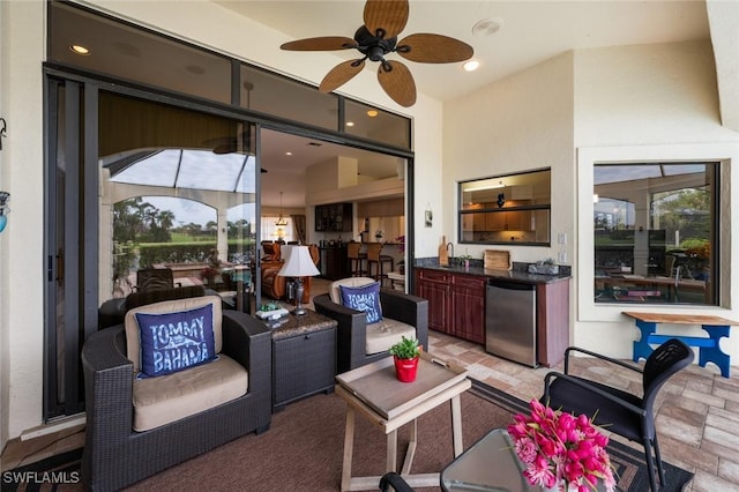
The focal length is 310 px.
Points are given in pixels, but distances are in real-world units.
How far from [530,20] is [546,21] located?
0.17m

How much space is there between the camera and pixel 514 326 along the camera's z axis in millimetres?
3416

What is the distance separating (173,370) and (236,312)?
622mm

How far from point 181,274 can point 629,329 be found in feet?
15.4

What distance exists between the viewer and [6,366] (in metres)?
2.05

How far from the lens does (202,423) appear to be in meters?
1.91

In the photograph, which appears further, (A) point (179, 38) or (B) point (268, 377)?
(A) point (179, 38)

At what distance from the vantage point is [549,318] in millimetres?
3266

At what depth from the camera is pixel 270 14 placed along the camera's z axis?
2979mm

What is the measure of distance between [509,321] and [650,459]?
1.92 meters

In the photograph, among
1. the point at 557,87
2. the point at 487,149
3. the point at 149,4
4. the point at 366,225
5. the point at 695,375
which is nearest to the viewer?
the point at 149,4

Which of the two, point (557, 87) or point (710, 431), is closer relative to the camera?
point (710, 431)

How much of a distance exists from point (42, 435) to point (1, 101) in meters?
2.23

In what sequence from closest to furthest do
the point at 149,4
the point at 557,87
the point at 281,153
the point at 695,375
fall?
the point at 149,4 < the point at 695,375 < the point at 557,87 < the point at 281,153

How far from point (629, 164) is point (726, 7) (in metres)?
1.70

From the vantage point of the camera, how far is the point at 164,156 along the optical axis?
8.59 ft

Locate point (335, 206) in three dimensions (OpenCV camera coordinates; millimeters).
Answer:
(-1005, -1176, 9242)

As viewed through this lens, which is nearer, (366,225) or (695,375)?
(695,375)

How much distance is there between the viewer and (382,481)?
114cm

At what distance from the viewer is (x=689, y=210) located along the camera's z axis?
3.45 metres

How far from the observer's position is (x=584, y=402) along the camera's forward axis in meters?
1.85

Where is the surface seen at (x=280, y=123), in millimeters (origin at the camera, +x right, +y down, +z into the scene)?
(-901, -1239, 3154)

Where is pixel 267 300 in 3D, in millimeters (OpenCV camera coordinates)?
(-2098, 1126, 6430)
